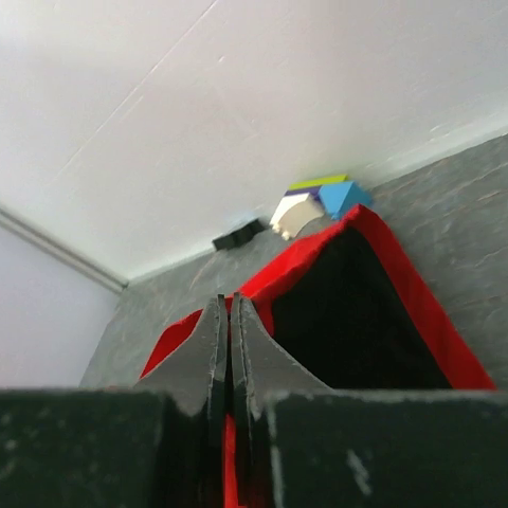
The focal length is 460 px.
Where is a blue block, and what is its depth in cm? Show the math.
Location: (342, 195)
Edges: (323, 205), (361, 188)
Span in pixels = sqrt((361 - 323)^2 + (205 - 188)^2) = 42 px
Actual span: about 4.1 cm
Distance from the camera = focal length * actual span / span in pixels = 460 * 4.1 / 42 = 44.9 cm
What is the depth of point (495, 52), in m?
0.358
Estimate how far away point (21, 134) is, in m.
0.654
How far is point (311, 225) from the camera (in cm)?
52.8
